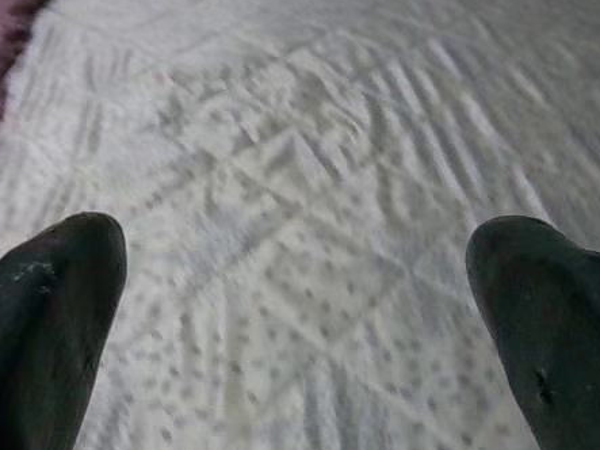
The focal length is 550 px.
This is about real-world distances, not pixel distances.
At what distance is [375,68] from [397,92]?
0.055 meters

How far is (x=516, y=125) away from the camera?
22.44 inches

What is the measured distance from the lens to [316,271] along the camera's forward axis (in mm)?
417

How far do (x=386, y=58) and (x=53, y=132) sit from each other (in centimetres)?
38.3

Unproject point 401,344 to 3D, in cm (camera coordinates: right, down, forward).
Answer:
(6.7, 8.0, 37.7)

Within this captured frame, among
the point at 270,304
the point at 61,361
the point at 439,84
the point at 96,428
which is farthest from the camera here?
the point at 439,84

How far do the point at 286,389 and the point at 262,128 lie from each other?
28.1cm

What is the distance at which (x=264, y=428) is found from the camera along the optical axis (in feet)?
1.084

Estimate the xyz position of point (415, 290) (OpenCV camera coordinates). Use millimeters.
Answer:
(83, 48, 409)

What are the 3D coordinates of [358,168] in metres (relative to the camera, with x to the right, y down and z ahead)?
(0.052, -0.051, 0.507)

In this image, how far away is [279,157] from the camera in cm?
51.3

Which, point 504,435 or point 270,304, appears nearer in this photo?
point 504,435

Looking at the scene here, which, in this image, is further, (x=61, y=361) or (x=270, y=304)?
(x=270, y=304)

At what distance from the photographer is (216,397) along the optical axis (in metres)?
0.342

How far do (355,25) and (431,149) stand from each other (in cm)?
26.9

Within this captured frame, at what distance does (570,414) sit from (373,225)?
38.2 cm

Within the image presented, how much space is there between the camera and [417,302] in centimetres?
40.2

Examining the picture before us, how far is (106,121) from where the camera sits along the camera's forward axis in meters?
0.542

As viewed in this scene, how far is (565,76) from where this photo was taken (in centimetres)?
64.8

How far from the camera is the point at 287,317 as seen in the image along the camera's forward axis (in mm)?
387

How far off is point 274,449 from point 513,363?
0.854 feet

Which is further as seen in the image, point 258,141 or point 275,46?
point 275,46

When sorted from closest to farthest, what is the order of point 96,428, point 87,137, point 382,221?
point 96,428 → point 382,221 → point 87,137
